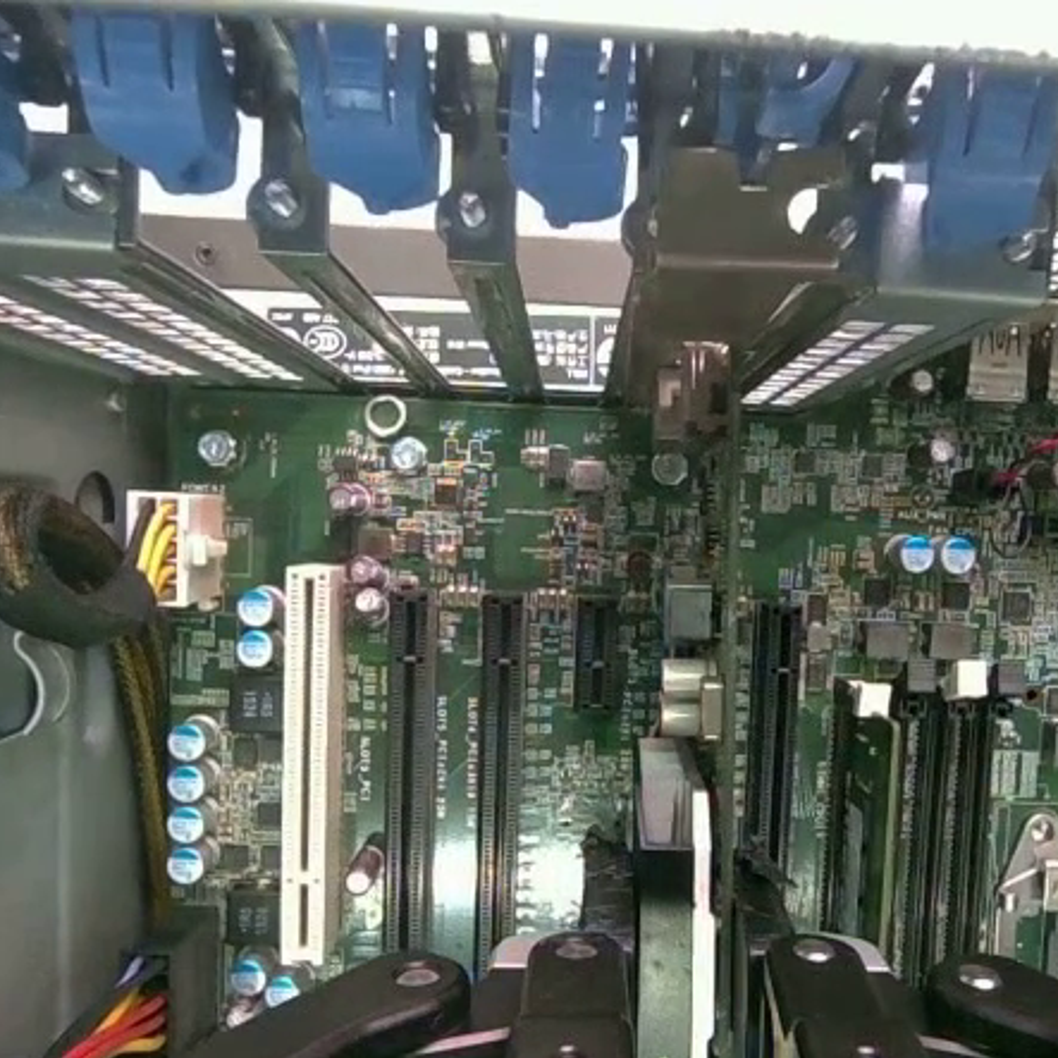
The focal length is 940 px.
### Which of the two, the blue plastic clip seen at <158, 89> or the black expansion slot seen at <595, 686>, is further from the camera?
the black expansion slot

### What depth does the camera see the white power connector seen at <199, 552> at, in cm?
~19.0 cm

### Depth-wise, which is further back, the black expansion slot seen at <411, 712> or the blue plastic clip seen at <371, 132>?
the black expansion slot

